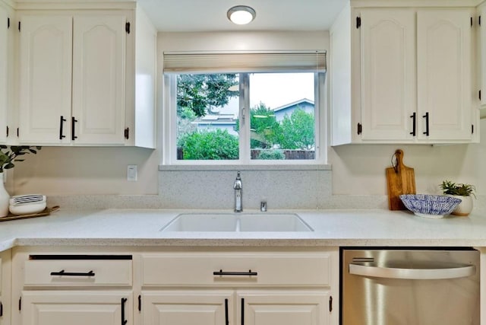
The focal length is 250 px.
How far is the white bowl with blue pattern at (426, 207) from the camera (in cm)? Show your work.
Endpoints: (399, 198), (462, 201)
Actual size: about 38.3 cm
Apparent size = sqrt((462 - 399)^2 + (201 - 198)^2) = 63 px
Depth = focal length * actual size / apparent size = 250 * 38.3 / 63 = 152.0 cm
